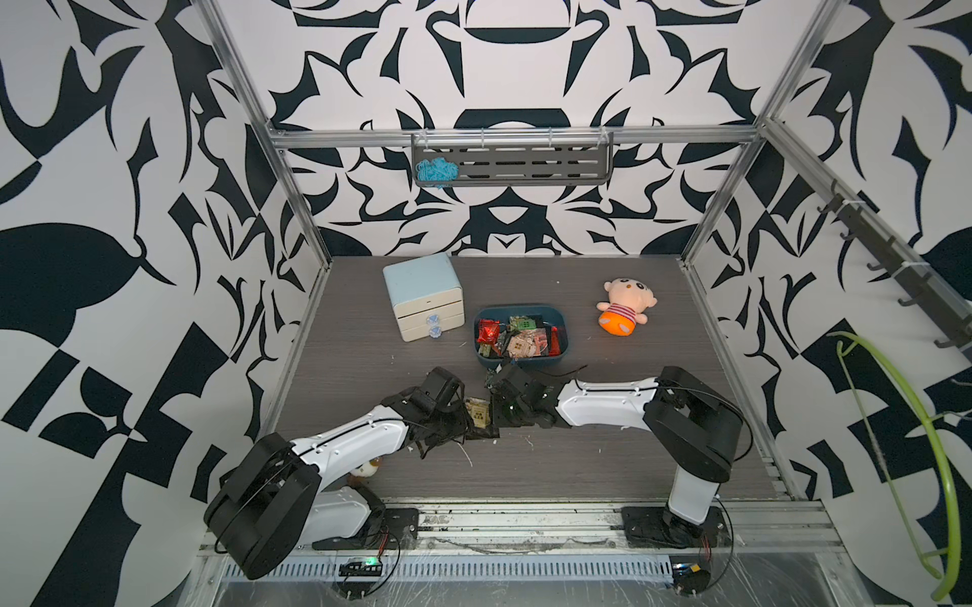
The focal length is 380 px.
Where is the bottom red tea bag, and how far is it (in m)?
(554, 351), 0.985 m
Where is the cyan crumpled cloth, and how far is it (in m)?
(436, 172), 0.921 m
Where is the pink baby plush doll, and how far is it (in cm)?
(629, 299), 102.5 cm
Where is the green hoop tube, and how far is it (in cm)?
(840, 346), 72.3 cm
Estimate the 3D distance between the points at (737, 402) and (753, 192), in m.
0.528
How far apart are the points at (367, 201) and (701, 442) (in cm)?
99.4
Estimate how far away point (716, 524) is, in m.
0.752
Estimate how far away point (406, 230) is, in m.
1.182
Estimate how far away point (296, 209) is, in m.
1.092
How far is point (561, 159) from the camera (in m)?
0.955
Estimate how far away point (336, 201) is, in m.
1.097
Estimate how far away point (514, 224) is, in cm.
117.3
